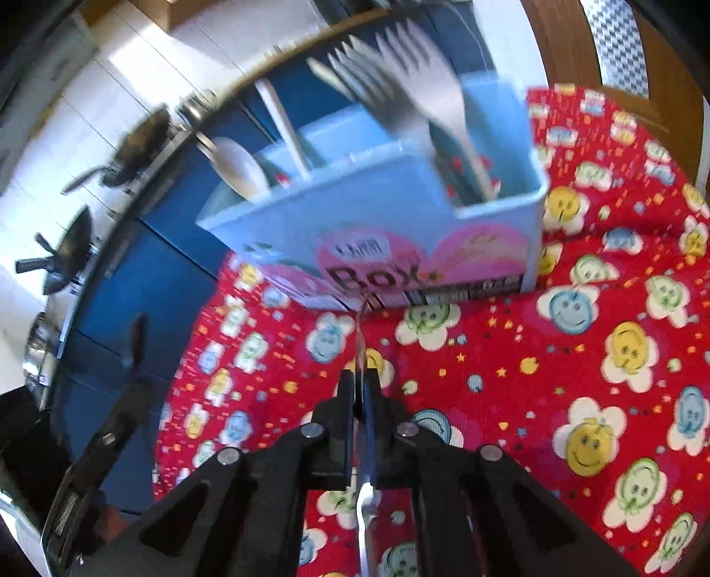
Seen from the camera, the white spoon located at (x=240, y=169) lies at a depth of 0.16m.
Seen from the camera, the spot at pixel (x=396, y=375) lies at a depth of 0.15m.
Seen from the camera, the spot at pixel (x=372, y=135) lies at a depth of 0.13m.
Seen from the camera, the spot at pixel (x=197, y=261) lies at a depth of 0.63m.
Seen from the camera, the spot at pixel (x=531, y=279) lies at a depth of 0.13m.
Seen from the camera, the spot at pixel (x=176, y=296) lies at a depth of 0.63m.
